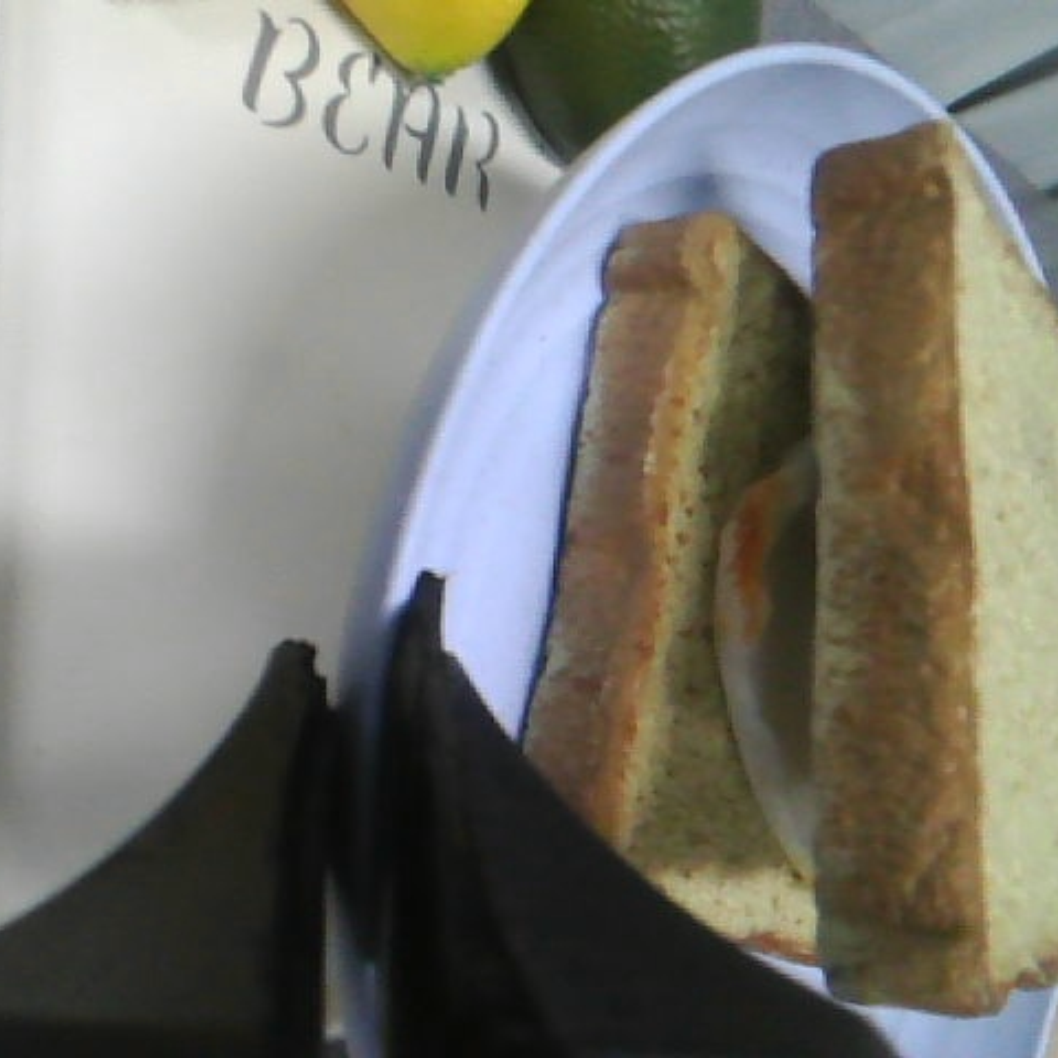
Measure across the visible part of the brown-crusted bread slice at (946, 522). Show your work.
Actual span ≈ 12.4 cm
Edges: (946, 126), (946, 1010)
Apparent span = 1010 − 126 = 884 px
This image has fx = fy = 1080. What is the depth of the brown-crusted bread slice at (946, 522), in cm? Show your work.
Depth = focal length × actual span / apparent span = 1080 × 12.4 / 884 = 15.1 cm
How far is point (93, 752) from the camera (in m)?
0.191
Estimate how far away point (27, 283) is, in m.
0.202
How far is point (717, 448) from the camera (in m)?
0.180
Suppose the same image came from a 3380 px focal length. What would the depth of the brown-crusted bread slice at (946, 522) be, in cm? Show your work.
Depth = focal length × actual span / apparent span = 3380 × 12.4 / 884 = 47.4 cm
